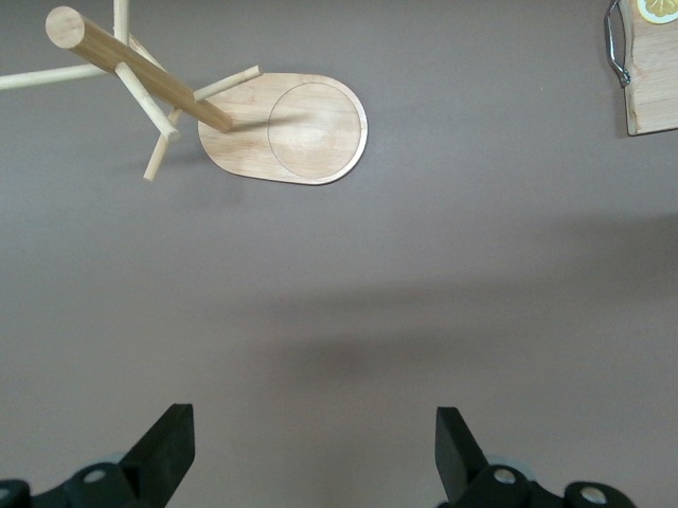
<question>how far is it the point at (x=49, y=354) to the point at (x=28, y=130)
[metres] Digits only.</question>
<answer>0.312</answer>
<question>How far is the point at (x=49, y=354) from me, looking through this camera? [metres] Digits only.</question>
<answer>0.584</answer>
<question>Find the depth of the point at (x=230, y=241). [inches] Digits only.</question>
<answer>21.7</answer>
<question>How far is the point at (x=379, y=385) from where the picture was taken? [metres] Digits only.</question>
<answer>0.563</answer>
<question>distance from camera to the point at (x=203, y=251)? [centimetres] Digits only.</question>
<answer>55.4</answer>
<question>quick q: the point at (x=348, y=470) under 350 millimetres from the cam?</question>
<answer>No.</answer>
